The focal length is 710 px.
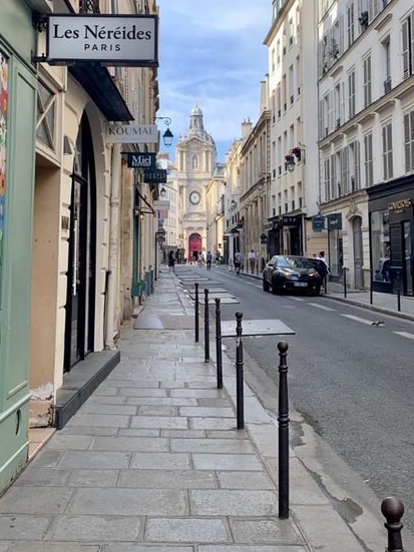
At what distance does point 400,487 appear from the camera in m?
5.55

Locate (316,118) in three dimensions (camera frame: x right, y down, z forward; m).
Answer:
(6.32, -9.08, 40.42)

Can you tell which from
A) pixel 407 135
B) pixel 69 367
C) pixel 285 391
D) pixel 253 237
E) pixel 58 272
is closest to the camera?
pixel 285 391

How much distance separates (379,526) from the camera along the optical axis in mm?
4746

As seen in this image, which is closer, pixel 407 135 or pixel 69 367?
pixel 69 367

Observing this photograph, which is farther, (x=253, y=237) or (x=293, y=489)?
(x=253, y=237)

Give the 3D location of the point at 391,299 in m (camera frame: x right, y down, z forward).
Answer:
(6.21, 0.74, 24.43)

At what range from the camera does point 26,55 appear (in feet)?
17.6

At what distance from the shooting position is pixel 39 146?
607cm

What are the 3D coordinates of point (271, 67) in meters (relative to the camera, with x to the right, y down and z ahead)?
(5.18, -16.71, 55.62)

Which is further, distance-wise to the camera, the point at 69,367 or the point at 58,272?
the point at 69,367

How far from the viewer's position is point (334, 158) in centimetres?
3623

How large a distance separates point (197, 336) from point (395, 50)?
17560 mm

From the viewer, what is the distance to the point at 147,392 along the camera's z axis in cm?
868

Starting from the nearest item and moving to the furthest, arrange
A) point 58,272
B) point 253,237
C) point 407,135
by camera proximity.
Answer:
1. point 58,272
2. point 407,135
3. point 253,237

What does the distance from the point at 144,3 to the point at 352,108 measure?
14485mm

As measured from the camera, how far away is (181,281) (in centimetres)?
4246

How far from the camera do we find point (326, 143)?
123 feet

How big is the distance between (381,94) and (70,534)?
2665cm

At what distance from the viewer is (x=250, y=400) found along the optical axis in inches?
329

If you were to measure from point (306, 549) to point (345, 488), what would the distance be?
54.2 inches

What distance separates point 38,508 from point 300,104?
4066cm

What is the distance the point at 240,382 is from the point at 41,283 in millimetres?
2113
